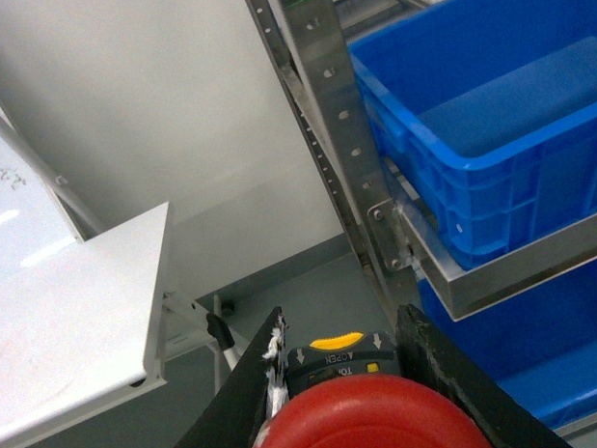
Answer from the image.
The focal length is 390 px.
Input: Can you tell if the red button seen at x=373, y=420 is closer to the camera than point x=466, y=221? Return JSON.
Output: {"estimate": true}
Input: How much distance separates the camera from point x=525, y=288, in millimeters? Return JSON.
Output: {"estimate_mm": 464}
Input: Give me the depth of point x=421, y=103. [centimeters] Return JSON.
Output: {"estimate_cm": 62.6}
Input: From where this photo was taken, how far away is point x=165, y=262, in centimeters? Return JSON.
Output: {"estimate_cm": 78.5}
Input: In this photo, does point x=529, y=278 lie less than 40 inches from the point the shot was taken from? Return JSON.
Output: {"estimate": true}
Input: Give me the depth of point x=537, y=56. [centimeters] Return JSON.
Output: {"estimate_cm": 62.4}
